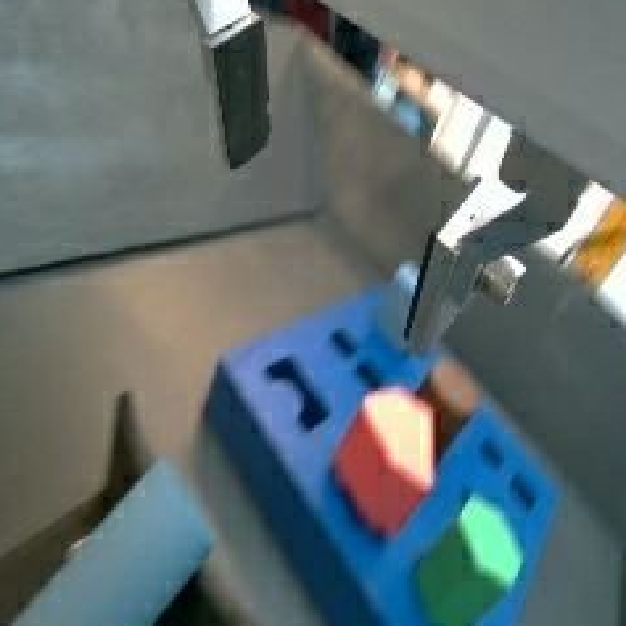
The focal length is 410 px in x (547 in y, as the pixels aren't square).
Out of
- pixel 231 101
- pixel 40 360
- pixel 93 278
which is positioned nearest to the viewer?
pixel 231 101

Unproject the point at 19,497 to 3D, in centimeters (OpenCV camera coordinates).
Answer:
(-17.2, 8.2, 23.8)

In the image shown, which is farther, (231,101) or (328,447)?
(328,447)

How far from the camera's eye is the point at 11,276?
325mm

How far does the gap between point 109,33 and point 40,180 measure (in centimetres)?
13.6

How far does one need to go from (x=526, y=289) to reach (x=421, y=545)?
31.7 cm

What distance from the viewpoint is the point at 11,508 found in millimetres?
234

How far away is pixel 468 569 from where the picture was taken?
227mm

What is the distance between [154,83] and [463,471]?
412mm

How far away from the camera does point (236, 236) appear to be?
49.8cm

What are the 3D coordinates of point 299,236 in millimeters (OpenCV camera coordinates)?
(-18, -79, 565)

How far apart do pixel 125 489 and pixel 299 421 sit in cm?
14.5

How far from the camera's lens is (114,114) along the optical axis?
0.391 meters

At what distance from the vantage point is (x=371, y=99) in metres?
0.580

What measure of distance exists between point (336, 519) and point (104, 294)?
9.66 inches

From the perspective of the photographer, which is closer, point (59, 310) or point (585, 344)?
point (59, 310)

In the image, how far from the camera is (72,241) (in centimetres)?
35.5

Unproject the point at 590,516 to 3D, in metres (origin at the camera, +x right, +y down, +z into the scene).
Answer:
(0.314, 0.173, 0.469)

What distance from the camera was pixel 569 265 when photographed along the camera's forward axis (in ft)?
1.675

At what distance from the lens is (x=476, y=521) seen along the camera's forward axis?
0.786 feet

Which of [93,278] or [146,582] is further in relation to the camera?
[93,278]

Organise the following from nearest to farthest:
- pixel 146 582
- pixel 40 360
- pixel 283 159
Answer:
pixel 146 582
pixel 40 360
pixel 283 159

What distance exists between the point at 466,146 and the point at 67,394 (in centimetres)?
55.1
